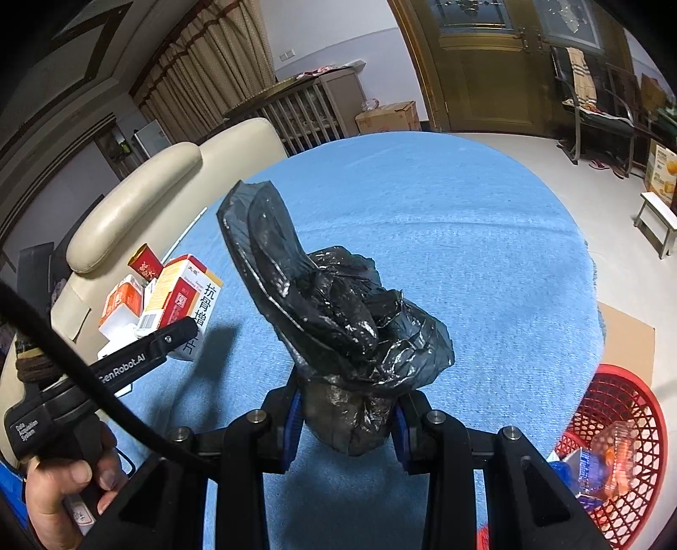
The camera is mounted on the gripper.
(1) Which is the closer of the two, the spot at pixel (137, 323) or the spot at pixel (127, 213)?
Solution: the spot at pixel (137, 323)
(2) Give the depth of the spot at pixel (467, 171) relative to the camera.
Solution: 32.9 centimetres
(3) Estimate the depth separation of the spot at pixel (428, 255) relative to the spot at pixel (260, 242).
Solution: 17.3 centimetres
